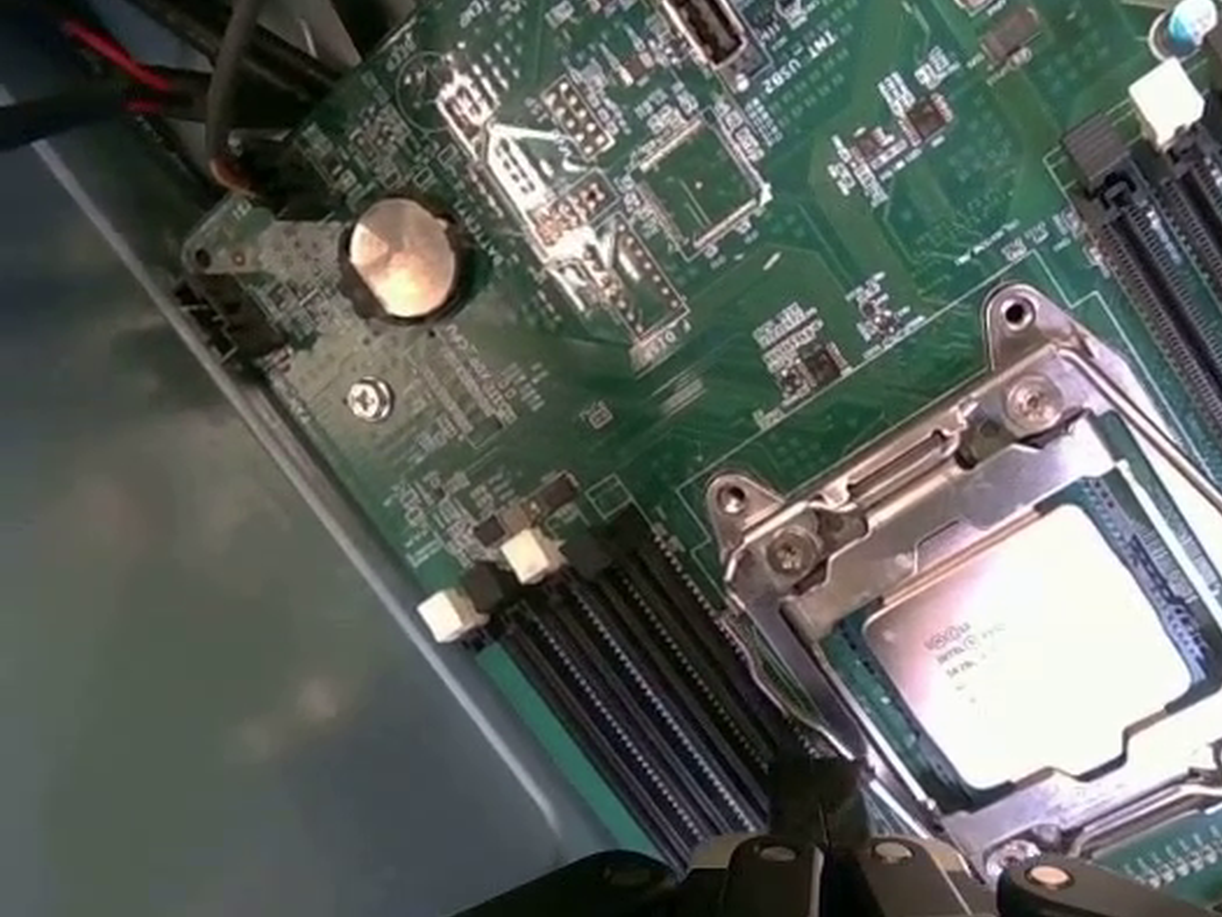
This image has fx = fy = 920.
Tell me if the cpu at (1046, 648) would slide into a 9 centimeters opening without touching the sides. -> Yes.
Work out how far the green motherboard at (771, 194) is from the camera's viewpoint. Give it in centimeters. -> 14.8
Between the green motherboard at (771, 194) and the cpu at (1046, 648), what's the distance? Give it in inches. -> 3.4
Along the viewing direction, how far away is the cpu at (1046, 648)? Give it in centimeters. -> 15.2
